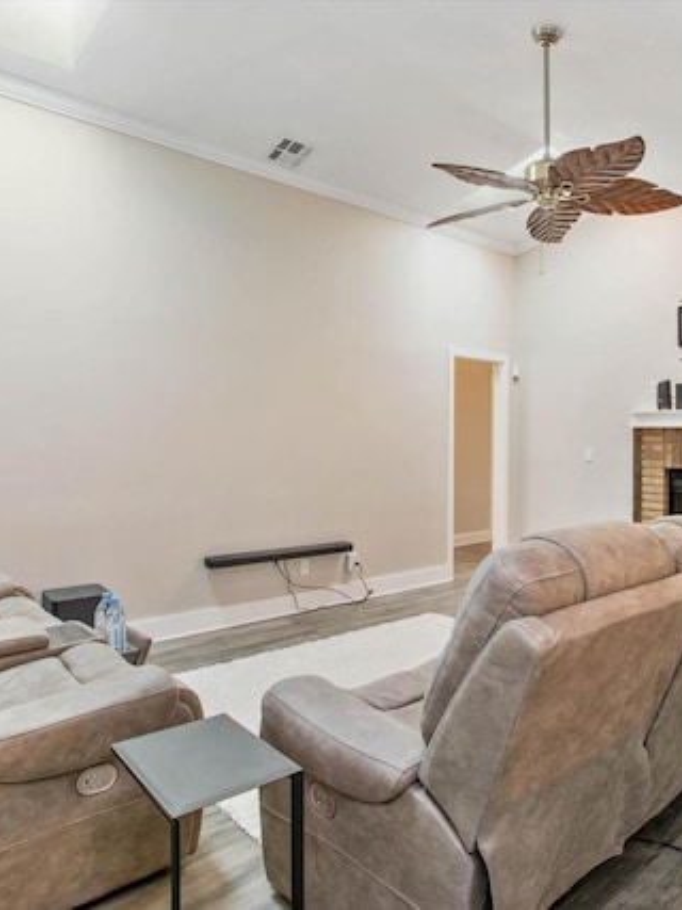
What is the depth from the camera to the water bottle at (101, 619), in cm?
323.4
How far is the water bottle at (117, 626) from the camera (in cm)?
315.0
